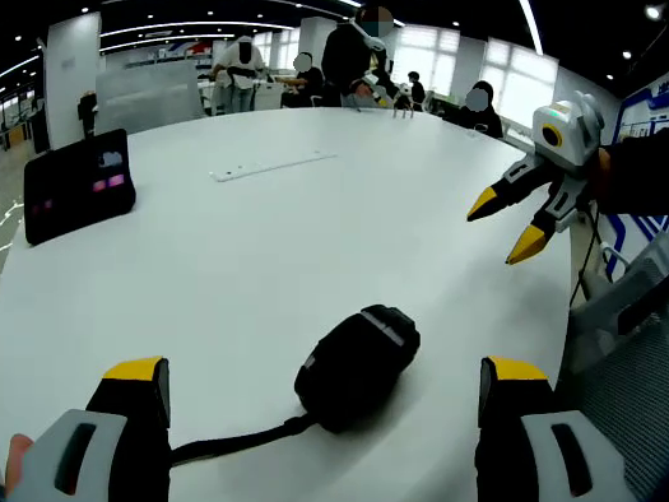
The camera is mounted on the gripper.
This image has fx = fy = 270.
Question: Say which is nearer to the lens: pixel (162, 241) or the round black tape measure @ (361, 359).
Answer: The round black tape measure @ (361, 359).

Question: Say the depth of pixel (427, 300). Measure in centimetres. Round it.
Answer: Close to 29 centimetres.

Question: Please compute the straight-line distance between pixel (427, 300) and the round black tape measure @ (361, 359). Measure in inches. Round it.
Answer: ~7 inches

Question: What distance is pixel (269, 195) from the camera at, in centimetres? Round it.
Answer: Depth: 43 centimetres.

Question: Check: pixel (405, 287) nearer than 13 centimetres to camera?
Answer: Nope.

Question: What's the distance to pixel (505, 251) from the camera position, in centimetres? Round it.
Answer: Looks like 39 centimetres.

